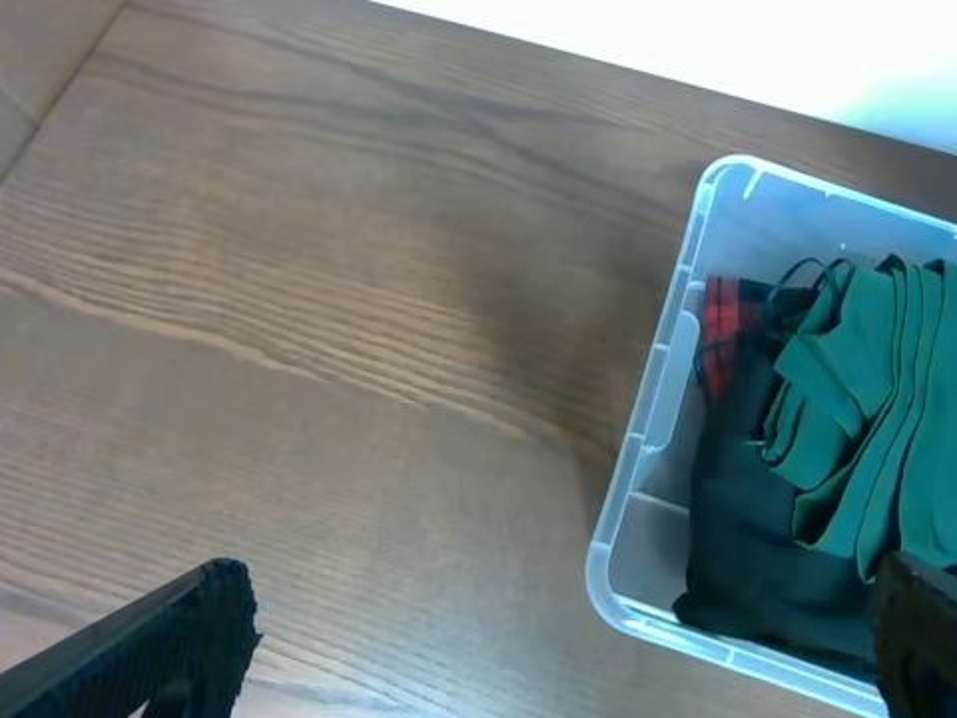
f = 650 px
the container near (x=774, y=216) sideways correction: 14.7 centimetres to the right
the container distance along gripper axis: 34.3 centimetres
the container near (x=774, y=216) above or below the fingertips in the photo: above
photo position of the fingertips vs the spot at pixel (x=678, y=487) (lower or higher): lower
